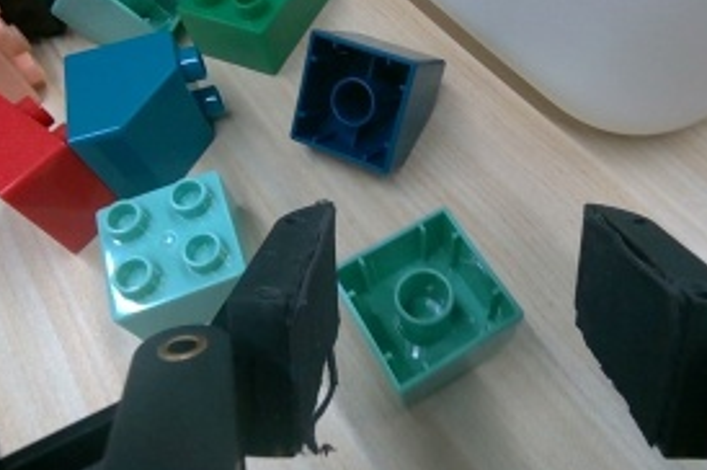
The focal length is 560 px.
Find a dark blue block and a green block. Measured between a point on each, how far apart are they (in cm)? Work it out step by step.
Dark blue block: at (370, 86), depth: about 15.1 cm
Green block: at (251, 6), depth: about 16.7 cm
Offset in the image plane: about 4.6 cm
Depth offset = 16.7 - 15.1 = 1.6 cm
Straight-line distance = sqrt(offset in the image plane^2 + depth offset^2) = sqrt(4.6^2 + 1.6^2) = 4.9 cm
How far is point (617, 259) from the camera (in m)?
0.08
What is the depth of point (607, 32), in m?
0.13
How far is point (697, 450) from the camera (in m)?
0.07
